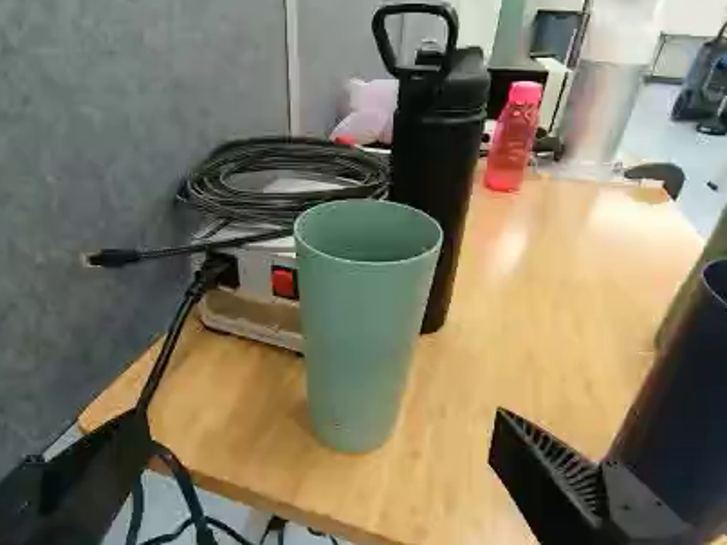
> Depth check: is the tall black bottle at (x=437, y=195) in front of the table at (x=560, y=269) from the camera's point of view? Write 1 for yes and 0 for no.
1
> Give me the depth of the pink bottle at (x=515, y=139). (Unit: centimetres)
79.6
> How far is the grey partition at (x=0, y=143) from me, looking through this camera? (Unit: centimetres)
28.5
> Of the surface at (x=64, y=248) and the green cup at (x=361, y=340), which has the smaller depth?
green cup at (x=361, y=340)
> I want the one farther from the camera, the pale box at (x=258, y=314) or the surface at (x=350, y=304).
pale box at (x=258, y=314)
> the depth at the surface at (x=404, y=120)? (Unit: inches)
14.0
